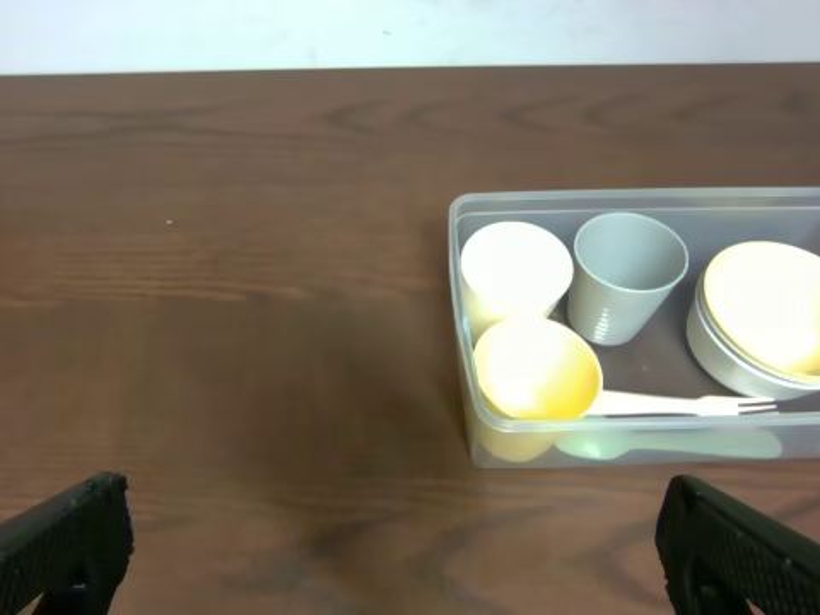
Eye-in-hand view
Test item: indicate whether the container at pixel (656, 199) is located left or right of the gripper.
=> Relative to the end effector, the container at pixel (656, 199) falls on the right.
What's the remaining forward stroke to the container at pixel (656, 199), in inches?
=> In the gripper's forward direction, the gap from the tips to the container at pixel (656, 199) measures 13.0 inches.
